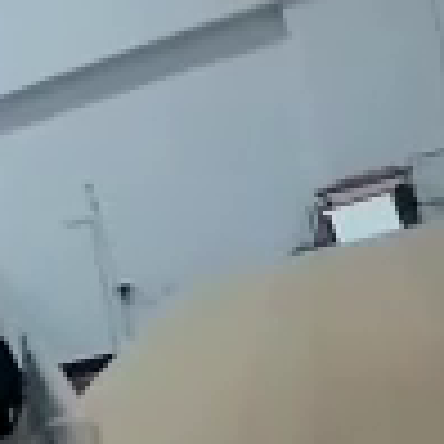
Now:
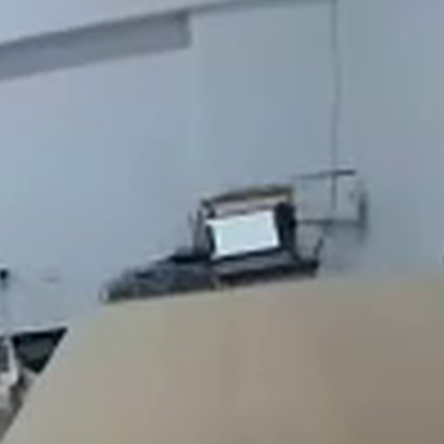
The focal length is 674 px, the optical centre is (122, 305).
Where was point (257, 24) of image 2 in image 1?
[352, 6]
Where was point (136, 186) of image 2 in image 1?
[251, 186]
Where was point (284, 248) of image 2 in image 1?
[405, 229]
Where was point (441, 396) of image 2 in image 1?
out of view
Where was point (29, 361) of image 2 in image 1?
hidden
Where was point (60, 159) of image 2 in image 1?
[170, 167]
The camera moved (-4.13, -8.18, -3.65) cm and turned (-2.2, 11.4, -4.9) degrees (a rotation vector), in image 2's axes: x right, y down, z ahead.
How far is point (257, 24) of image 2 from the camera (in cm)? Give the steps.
Match in image 1: (352, 6)
Lens distortion: too large to triangulate
Estimated depth ≈ 271.1 cm
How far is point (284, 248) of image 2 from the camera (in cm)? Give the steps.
Match in image 1: (405, 229)
Lens distortion: too large to triangulate
Estimated depth ≈ 265.7 cm
